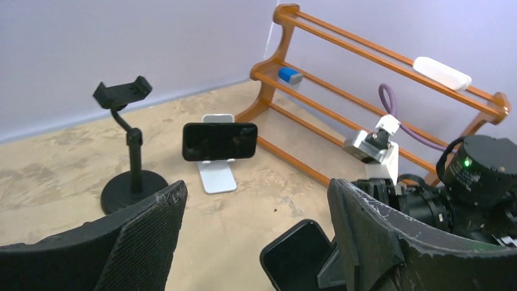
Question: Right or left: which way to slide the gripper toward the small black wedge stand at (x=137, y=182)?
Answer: left

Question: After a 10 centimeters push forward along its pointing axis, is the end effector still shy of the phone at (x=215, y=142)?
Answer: Yes

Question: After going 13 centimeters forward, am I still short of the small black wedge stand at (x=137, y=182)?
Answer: Yes

